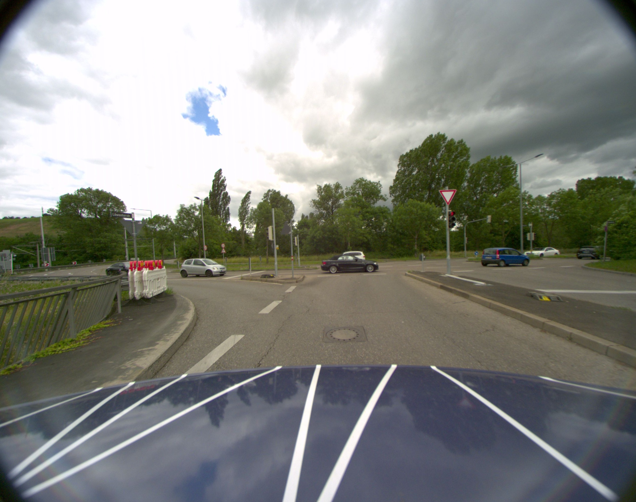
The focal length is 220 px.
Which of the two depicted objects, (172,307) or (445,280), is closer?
(172,307)

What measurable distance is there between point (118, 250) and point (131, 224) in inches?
3561

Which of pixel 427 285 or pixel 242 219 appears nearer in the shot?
pixel 427 285

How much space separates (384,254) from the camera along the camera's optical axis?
41047mm

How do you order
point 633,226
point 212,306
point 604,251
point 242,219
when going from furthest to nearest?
point 242,219
point 604,251
point 633,226
point 212,306

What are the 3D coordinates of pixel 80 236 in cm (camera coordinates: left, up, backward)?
(7565, 522, -7075)

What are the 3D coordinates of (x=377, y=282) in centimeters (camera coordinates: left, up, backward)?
(-277, -139, -1072)

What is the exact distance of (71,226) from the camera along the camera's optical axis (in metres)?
70.5

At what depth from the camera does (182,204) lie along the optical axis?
33.3 m

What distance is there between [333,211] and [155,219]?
33427 millimetres

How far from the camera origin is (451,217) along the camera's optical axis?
61.8 meters

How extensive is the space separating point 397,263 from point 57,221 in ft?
316

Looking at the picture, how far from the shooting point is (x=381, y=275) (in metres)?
13.6

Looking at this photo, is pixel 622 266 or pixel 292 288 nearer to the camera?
pixel 292 288

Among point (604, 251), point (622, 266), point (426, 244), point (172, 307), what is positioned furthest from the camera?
point (426, 244)

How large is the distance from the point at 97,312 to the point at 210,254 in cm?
4820

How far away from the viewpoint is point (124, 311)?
6.55 m

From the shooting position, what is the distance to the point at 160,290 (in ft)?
25.7

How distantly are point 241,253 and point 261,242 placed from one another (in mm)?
6741

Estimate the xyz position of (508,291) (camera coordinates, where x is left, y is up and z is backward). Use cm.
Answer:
(-608, -121, -717)

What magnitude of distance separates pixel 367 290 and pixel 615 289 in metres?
8.84

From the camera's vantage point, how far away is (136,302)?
25.1ft

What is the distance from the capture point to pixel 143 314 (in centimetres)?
616
